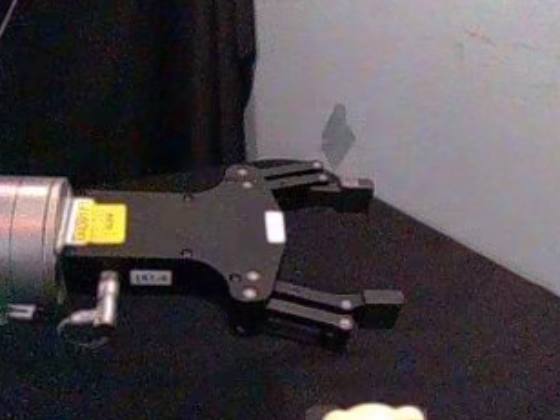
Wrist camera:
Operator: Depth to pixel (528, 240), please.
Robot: 57.4 cm.
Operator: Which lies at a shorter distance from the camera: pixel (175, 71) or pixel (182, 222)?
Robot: Pixel (182, 222).
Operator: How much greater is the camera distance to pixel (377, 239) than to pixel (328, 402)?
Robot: 22.3 cm.
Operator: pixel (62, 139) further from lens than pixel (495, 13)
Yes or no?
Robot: Yes.
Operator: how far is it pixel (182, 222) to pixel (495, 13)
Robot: 35.4 cm.
